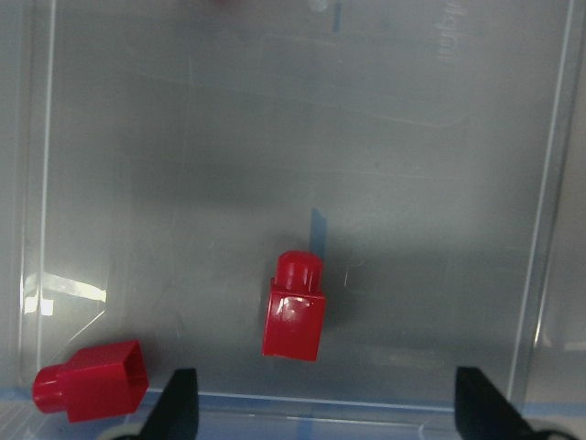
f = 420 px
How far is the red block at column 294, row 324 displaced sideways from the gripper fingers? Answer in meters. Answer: 0.013 meters to the left
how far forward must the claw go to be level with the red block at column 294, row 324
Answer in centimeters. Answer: 7.6 centimeters
